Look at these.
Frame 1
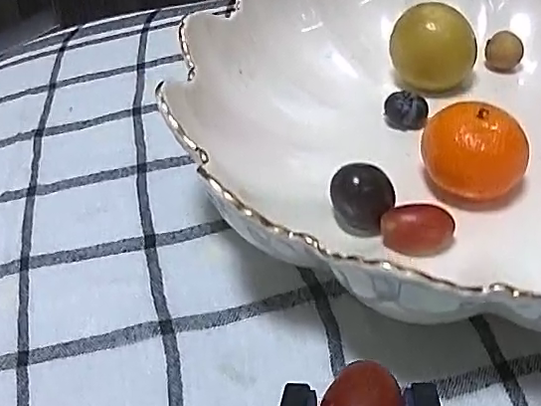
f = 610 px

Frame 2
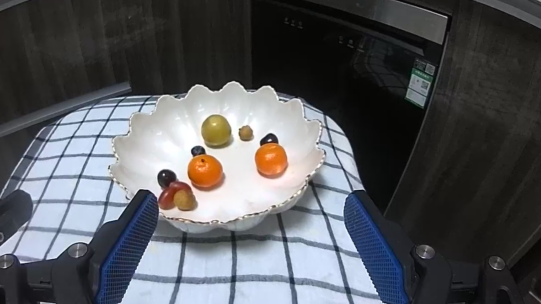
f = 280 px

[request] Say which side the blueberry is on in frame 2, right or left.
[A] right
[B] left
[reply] B
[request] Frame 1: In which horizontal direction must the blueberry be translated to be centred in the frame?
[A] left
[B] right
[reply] A
